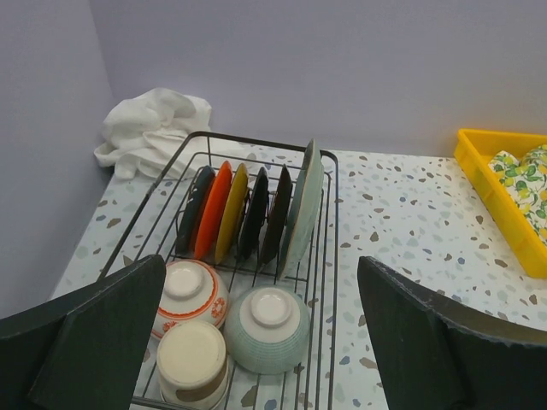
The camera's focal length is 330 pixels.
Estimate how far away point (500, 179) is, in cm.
63.6
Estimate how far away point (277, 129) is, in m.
0.752
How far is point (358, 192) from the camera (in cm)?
66.0
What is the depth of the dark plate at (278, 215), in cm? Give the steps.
Actual span ≈ 12.4 cm
Edge pixels: (266, 263), (289, 173)
Span in pixels = √((289 - 266)² + (263 - 173)²) = 93 px
Distance = focal length × actual span / span in pixels = 330 × 12.4 / 93 = 44.0 cm
